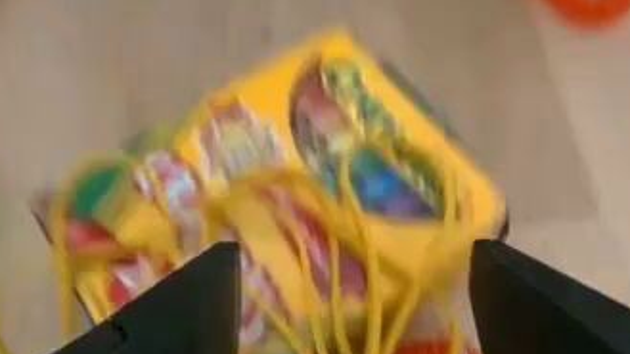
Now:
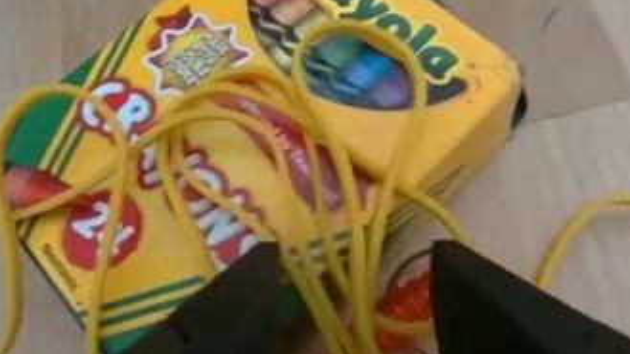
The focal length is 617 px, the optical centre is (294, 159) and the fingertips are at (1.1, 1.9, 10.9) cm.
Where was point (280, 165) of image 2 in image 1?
[301, 253]
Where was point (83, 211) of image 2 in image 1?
[127, 264]
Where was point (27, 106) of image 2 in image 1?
[89, 164]
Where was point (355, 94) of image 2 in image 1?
[370, 202]
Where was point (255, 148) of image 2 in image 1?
[281, 236]
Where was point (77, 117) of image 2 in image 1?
[131, 181]
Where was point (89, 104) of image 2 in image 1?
[142, 172]
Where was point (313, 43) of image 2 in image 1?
[341, 154]
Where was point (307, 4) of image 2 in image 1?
[338, 117]
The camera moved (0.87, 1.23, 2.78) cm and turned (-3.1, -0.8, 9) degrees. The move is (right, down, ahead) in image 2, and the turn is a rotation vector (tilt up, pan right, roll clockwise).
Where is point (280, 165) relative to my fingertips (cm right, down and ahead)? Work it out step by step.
Match in image 1: (301, 253)
Lens distortion: small
Corrected for the turn = (301, 253) rotated by (3.1, 0.8, -9) degrees = (321, 216)
Disparity in y = 216 - 165 = 51 px
Pixels from centre = 216 - 159 = 57 px
Depth = (focal length * move down - pixels from centre * move ahead) / disparity = (617 * 1.23 - 57 * 2.78) / 51 = (758.91 - 158.46) / 51 = 600.45 / 51 = 11.8 cm
Right of the camera = (x - centre x) * depth / focal length = (280 - 294) * 11.8 / 617 = -0.3 cm
Down from the camera = (y - centre y) * depth / focal length = (165 - 159) * 11.8 / 617 = 0.1 cm
From the fingertips = (right, down, depth) - fingertips = (-0.3, 0.1, 11.8) - (1.1, 1.9, 10.9) = (-1.4, -1.8, 0.9) cm
Is that point where the fingertips would close? maybe
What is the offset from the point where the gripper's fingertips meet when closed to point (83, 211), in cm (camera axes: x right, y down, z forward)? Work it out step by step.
Match in image 1: (127, 264)
Lens distortion: small
Corrected for the turn = (127, 264) rotated by (3.1, 0.8, -9) degrees = (153, 254)
Disparity in x = 153 - 83 = 70 px
Pixels from centre = 153 - 294 = -141 px
Depth = (focal length * move right - pixels from centre * move ahead) / disparity = (617 * 0.87 - (-141) * 2.78) / 70 = (536.79 - (-391.98)) / 70 = 928.77 / 70 = 13.3 cm
Right of the camera = (x - centre x) * depth / focal length = (83 - 294) * 13.3 / 617 = -4.5 cm
Down from the camera = (y - centre y) * depth / focal length = (211 - 159) * 13.3 / 617 = 1.1 cm
From the fingertips = (right, down, depth) - fingertips = (-4.5, 1.1, 13.3) - (1.1, 1.9, 10.9) = (-5.6, -0.8, 2.4) cm
Is that point where the fingertips would close? no
